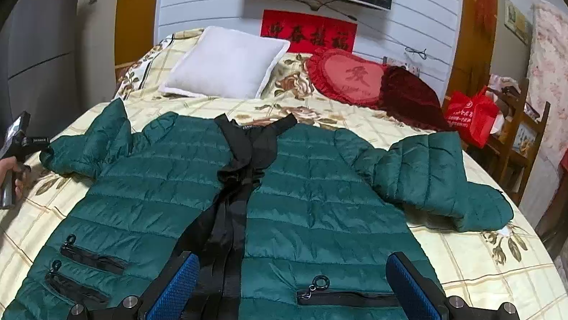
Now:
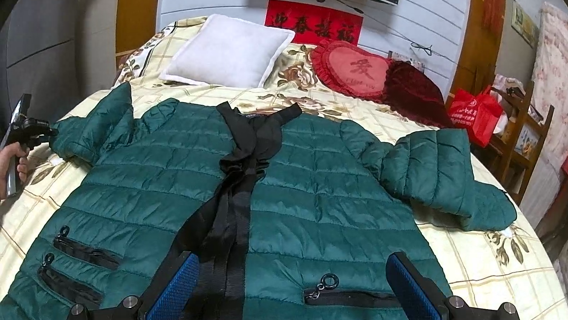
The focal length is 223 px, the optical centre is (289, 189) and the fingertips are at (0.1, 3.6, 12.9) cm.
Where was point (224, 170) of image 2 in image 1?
[221, 180]
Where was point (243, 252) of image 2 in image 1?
[239, 256]
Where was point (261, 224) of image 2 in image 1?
[257, 230]
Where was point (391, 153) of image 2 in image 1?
[383, 159]
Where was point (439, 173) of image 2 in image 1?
[430, 177]
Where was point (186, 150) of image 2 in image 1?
[185, 161]
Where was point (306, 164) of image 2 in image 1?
[300, 172]
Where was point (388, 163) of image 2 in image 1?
[380, 169]
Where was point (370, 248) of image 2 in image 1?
[361, 251]
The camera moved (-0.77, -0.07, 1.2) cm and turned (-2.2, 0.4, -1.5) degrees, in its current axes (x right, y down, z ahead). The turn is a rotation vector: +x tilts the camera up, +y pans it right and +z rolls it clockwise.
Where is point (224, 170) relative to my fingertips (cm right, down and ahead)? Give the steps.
Same point in image 1: (221, 180)
Lens distortion: small
With the camera's turn undone = (221, 180) rotated by (2.2, -0.4, 1.5) degrees = (219, 170)
Disparity in x = 219 - 224 = -5 px, too small to triangulate
Estimated depth ≈ 24.5 cm
Right of the camera ≈ -7.5 cm
Down from the camera ≈ -2.2 cm
From the fingertips = (right, down, depth) - fingertips = (-7.5, -2.2, 24.5) - (0.1, 3.6, 12.9) = (-7.6, -5.8, 11.6) cm
Between the fingers? no
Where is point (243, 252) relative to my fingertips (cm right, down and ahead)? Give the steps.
Same point in image 1: (239, 256)
Lens distortion: small
With the camera's turn undone = (239, 256) rotated by (2.2, -0.4, 1.5) degrees = (236, 246)
Disparity in x = 236 - 243 = -7 px, too small to triangulate
Estimated depth ≈ 16.3 cm
Right of the camera ≈ -3.6 cm
Down from the camera ≈ 4.8 cm
From the fingertips = (right, down, depth) - fingertips = (-3.6, 4.8, 16.3) - (0.1, 3.6, 12.9) = (-3.7, 1.2, 3.4) cm
Between the fingers? no
